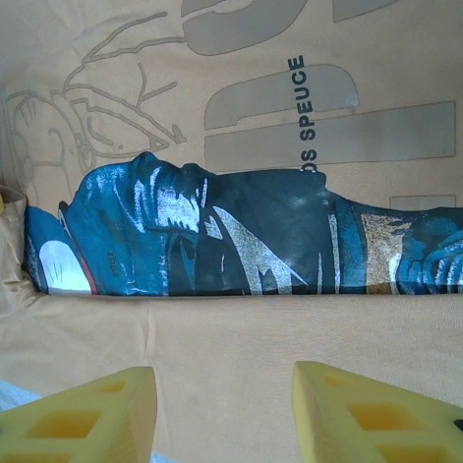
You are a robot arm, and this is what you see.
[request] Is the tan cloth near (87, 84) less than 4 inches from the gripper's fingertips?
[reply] no
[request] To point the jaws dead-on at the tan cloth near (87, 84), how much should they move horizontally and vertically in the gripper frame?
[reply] left 2.9 inches and up 2.3 inches
